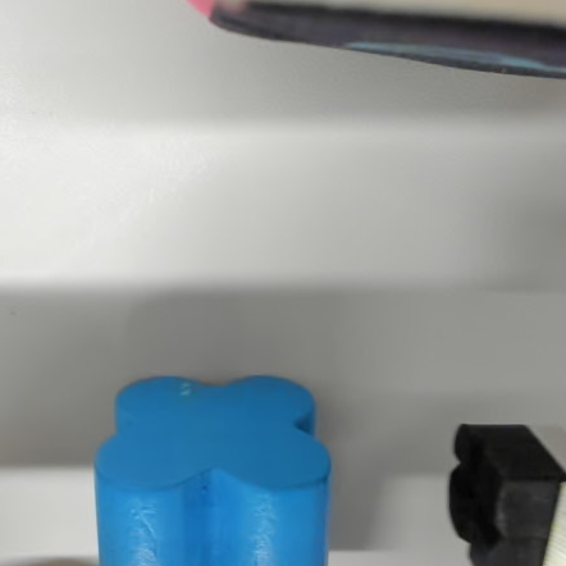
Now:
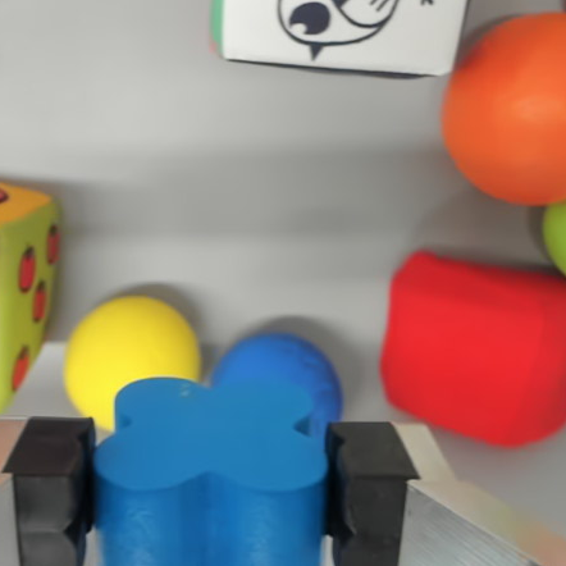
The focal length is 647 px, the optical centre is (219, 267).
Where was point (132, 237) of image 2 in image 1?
[8, 462]
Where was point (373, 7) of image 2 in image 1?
out of view
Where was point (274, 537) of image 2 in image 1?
moved
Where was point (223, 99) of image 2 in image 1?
[222, 141]
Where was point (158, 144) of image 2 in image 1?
[59, 251]
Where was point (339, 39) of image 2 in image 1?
out of view
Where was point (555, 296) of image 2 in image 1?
out of view
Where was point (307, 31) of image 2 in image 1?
out of view
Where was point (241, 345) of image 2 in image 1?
out of view
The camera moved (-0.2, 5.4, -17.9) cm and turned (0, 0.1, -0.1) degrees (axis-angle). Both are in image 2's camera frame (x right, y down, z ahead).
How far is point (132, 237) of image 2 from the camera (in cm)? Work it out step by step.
In image 1: (8, 462)
Lens distortion: small
Corrected for the turn = (8, 462) rotated by (0, -0.1, 0.1) degrees = (6, 462)
Disparity in y = 462 − 237 = 225 px
Pixels from centre = 462 − 267 = 195 px
Depth = (focal length × move down − pixels from centre × move ahead) ÷ disparity = (647 × 5.4 − 195 × (-17.9)) ÷ 225 = (3493.8 − (-3490.5)) ÷ 225 = 6984.3 ÷ 225 = 31.0 cm
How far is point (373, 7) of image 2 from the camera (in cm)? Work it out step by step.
In image 1: out of view, so can't triangulate
Estimated depth ≈ 20.7 cm
